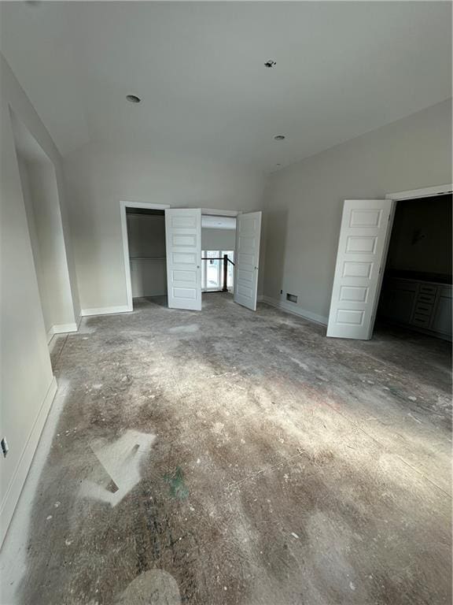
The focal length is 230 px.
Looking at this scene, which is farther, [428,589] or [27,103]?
[27,103]

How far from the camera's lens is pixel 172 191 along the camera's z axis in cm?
457

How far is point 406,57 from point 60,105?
11.6 feet

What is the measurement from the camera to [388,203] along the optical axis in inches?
120

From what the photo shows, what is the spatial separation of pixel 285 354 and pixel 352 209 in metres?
2.24

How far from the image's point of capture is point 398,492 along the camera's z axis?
1360 mm

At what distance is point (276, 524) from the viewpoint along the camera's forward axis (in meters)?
1.19

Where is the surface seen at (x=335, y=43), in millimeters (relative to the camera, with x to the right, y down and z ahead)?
(916, -2173, 1921)

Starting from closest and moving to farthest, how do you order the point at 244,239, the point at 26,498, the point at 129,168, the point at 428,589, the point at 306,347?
the point at 428,589
the point at 26,498
the point at 306,347
the point at 129,168
the point at 244,239

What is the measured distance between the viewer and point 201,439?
5.50ft

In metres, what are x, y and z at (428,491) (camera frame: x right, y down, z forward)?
(1.21, 1.13, 1.37)

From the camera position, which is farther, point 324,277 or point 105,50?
point 324,277

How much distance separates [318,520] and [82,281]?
15.1ft

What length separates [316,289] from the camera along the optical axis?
14.3 ft

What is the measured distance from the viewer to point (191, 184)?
4.69 metres

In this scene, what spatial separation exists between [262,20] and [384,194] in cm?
251

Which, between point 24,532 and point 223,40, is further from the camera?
point 223,40

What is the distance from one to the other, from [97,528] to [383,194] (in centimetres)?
440

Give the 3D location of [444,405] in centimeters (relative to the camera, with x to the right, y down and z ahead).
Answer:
(202, 95, 212)

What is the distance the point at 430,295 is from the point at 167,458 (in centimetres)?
450

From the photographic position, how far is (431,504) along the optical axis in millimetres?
1302

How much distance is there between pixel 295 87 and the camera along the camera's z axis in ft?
8.11

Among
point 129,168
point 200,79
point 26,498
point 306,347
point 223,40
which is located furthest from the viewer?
point 129,168
